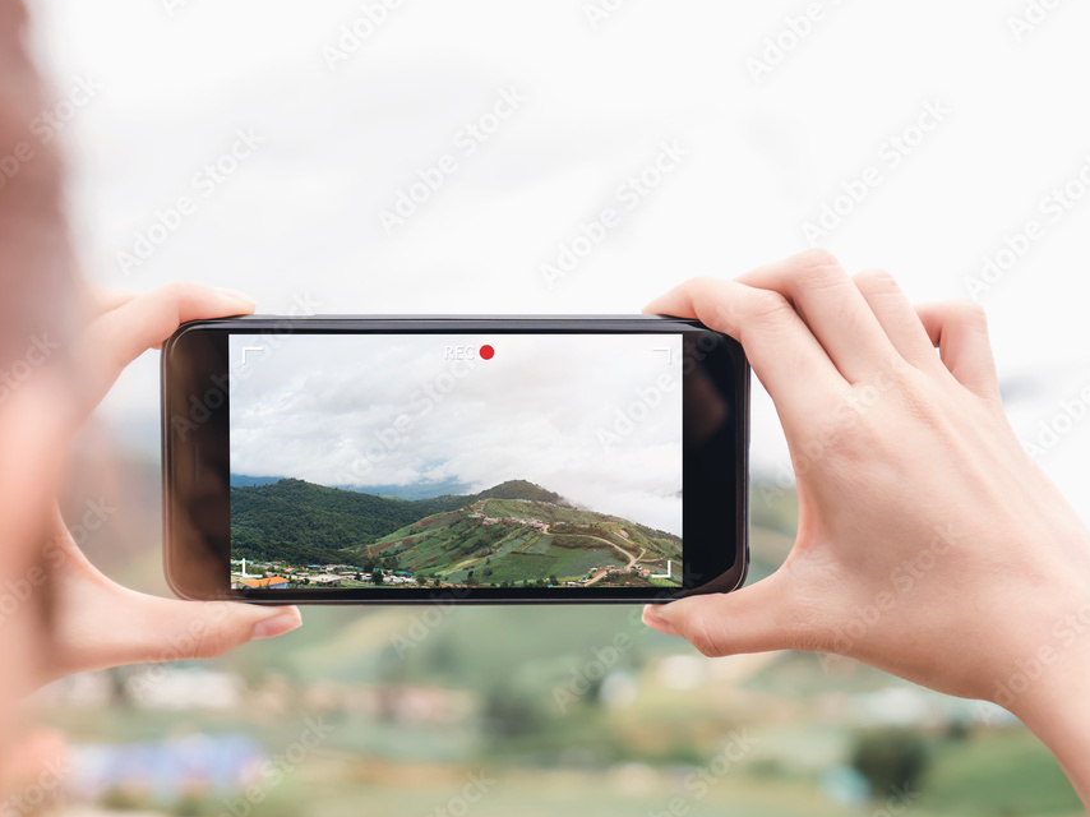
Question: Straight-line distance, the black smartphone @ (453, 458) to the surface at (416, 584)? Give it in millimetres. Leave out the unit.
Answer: 31

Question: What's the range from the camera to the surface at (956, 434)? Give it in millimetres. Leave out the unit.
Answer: 167

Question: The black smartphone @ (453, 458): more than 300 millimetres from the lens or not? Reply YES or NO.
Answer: NO

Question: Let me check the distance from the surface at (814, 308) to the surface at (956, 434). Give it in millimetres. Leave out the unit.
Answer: 42

